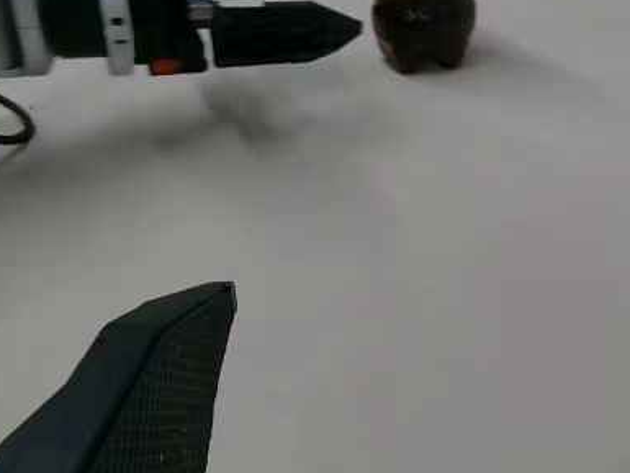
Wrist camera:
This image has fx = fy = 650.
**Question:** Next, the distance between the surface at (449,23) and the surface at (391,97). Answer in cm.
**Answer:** roughly 5.6 centimetres

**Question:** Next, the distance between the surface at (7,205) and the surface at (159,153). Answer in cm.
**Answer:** roughly 7.1 centimetres

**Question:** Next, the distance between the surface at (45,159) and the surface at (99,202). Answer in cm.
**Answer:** roughly 6.2 centimetres

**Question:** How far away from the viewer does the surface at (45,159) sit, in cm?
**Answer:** 34.0 centimetres.

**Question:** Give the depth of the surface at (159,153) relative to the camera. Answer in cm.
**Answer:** Maybe 32.6 centimetres.

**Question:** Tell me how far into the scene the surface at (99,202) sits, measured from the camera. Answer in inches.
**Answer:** The depth is 11.7 inches.

